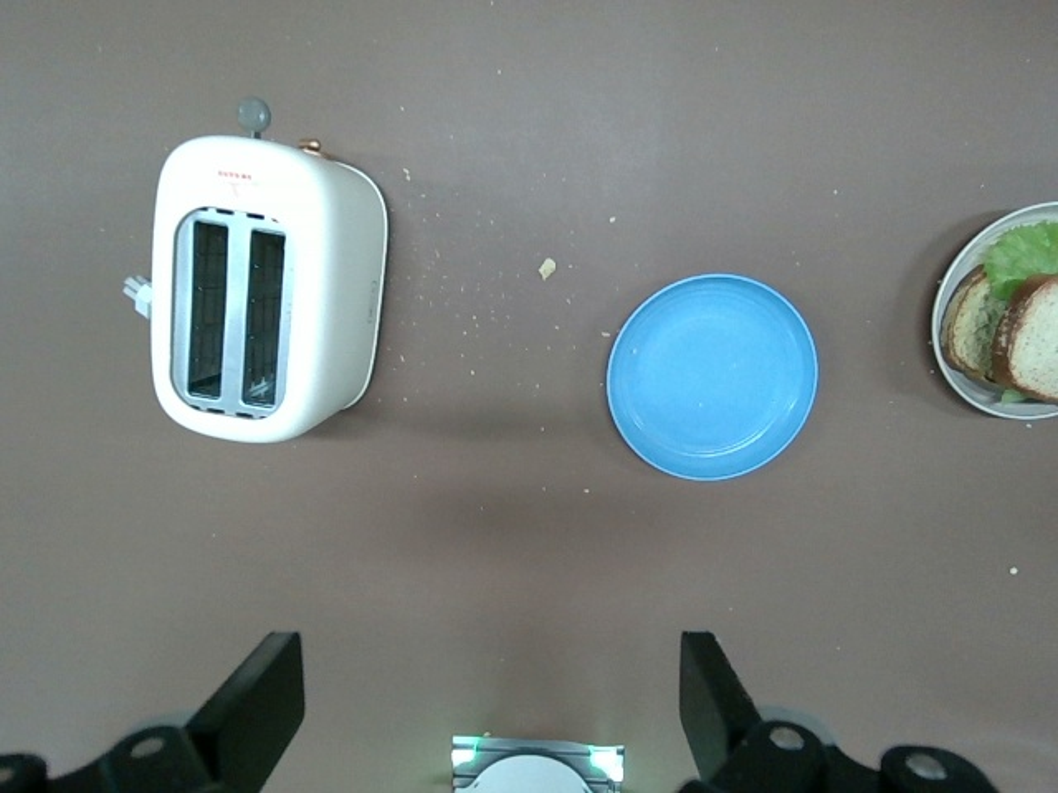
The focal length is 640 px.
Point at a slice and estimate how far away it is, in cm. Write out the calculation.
Position in the image: (1027, 337)
Opposite edges: (1024, 281), (1024, 394)
Size in the image = 394 - 281 = 113 px
Actual size ≈ 9.7 cm
Depth = focal length × actual size / size in the image = 640 × 9.7 / 113 = 54.9 cm
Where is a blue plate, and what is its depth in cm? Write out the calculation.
Position in the image: (714, 367)
Opposite edges: (607, 377), (817, 377)
Size in the image = 817 - 607 = 210 px
Actual size ≈ 19.7 cm
Depth = focal length × actual size / size in the image = 640 × 19.7 / 210 = 60.0 cm
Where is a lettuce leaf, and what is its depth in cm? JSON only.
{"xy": [1027, 251], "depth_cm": 56.8}
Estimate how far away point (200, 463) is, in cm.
65.9
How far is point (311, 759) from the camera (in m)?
0.738
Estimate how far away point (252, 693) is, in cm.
12.3
